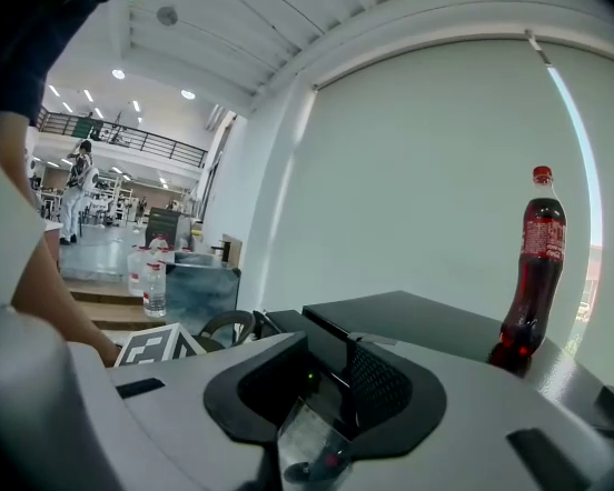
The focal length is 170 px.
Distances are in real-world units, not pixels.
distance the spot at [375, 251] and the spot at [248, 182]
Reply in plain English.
Straight-line distance, the spot at [375, 251] to the spot at [248, 182]: 1.22 metres.
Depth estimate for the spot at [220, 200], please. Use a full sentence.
Measured from the camera, the spot at [220, 200] is 2.13 metres away.
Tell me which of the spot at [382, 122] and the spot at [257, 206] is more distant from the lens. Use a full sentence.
Of the spot at [382, 122] and the spot at [257, 206], the one sitting further away is the spot at [257, 206].
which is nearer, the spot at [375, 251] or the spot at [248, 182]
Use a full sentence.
Looking at the spot at [375, 251] and the spot at [248, 182], what sits nearer the lens is the spot at [375, 251].
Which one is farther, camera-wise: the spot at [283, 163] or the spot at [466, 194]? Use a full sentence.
Out of the spot at [283, 163] and the spot at [466, 194], the one further from the camera is the spot at [283, 163].
